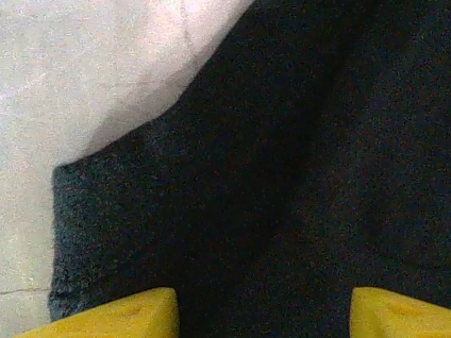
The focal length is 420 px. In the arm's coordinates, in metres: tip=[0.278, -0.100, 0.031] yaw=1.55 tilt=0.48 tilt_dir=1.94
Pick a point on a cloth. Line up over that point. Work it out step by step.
Cloth: at (374, 134)
Where the gripper would land: (247, 288)
Offset right in the picture ≈ 0.031 m
Offset up in the picture ≈ 0.036 m
Picture right, in the arm's axes = (cos(yaw), sin(yaw)) = (cos(1.55), sin(1.55)) = (0.021, 1.000)
Picture up, in the arm's axes = (-sin(yaw), cos(yaw)) = (-1.000, 0.021)
Move = offset right × picture right + offset up × picture up = 0.031 × (0.021, 1.000) + 0.036 × (-1.000, 0.021) = (-0.035, 0.032) m
Goal = tip + move = (0.278, -0.100) + (-0.035, 0.032) = (0.243, -0.068) m
Distance to move = √((-0.035)² + 0.032²) = 0.047 m
Lined up before the move (within 0.02 m)? 0.047 ≥ 0.02, so no
